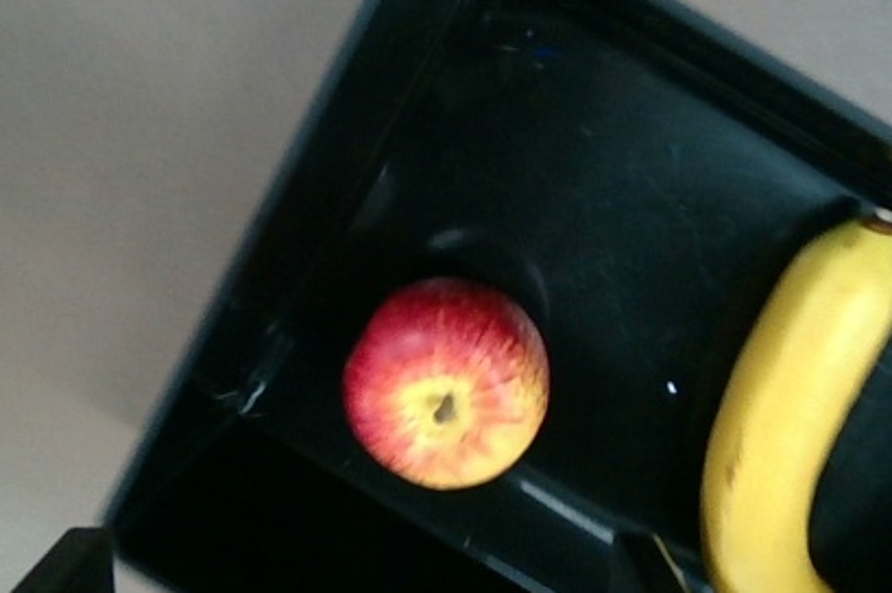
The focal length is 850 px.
If the robot clears objects from right to left in the image, which does it pick first, the banana at 823,330 or the red-yellow apple at 448,362? Format: JSON
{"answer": "the banana"}
If the red-yellow apple at 448,362 and the banana at 823,330 swapped places, which way would the banana at 823,330 have to move across the image, left or right? Format: JSON
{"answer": "left"}
